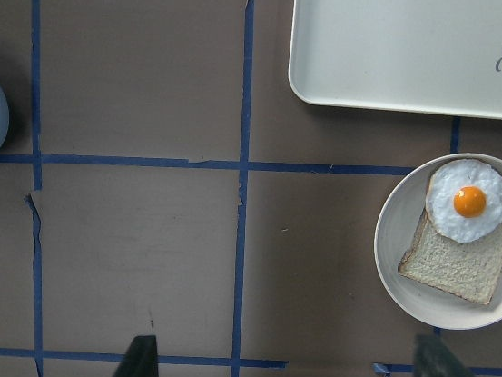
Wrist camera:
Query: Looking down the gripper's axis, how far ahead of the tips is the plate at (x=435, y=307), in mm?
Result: About 318 mm.
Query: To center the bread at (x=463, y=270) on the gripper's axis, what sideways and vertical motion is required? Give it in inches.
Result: Move 9.0 in right and 2.5 in down.
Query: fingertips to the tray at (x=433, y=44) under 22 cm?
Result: no
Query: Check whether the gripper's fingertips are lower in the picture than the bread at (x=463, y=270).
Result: Yes.
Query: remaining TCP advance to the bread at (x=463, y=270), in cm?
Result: Estimated 31.3 cm.
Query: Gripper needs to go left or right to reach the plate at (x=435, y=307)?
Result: My answer: right.
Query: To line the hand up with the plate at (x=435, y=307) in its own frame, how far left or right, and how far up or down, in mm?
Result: Move the gripper 200 mm right and 109 mm down.
